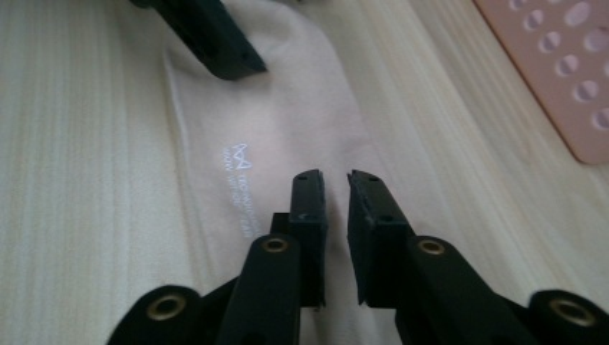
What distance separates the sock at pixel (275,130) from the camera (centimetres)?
14.0 centimetres from the camera.
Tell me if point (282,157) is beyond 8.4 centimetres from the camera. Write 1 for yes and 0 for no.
1
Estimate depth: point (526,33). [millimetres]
Around 161 millimetres.
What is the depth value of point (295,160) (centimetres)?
That's 12.8 centimetres.
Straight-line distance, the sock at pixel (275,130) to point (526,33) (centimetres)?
I get 14.1 centimetres.
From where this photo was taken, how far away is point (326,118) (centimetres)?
Around 14.3 centimetres.
